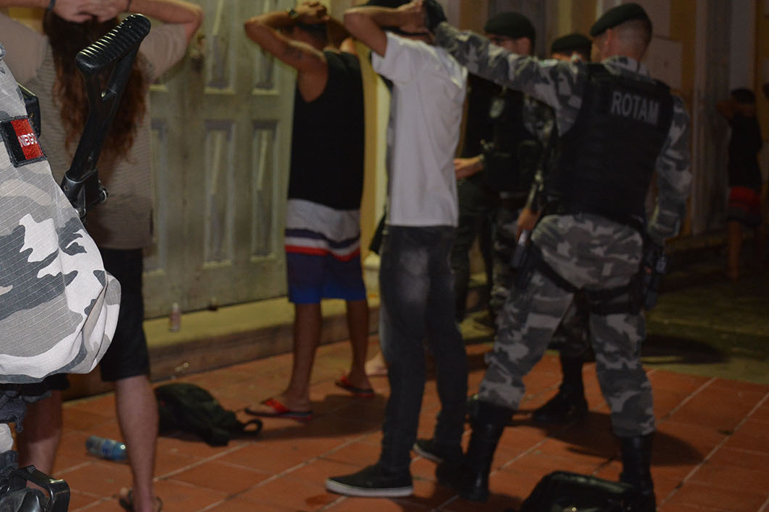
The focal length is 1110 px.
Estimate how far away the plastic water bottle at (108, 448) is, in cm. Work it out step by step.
Edge pixels: (84, 444), (127, 453)
Real span ≈ 18.2 cm
Span in pixels = √((127 - 84)² + (453 - 444)²) = 44 px
Distance = focal length · real span / span in pixels = 1110 · 18.2 / 44 = 459.1 cm
